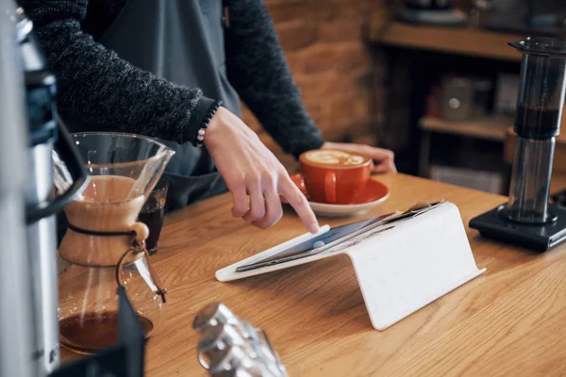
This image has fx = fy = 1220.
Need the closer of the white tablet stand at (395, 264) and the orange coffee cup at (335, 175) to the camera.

the white tablet stand

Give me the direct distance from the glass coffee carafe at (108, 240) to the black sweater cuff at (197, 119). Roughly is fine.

1 ft

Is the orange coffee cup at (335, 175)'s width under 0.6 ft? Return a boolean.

true

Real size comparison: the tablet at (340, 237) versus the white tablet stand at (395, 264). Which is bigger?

the white tablet stand

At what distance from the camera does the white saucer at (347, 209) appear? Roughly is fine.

5 ft

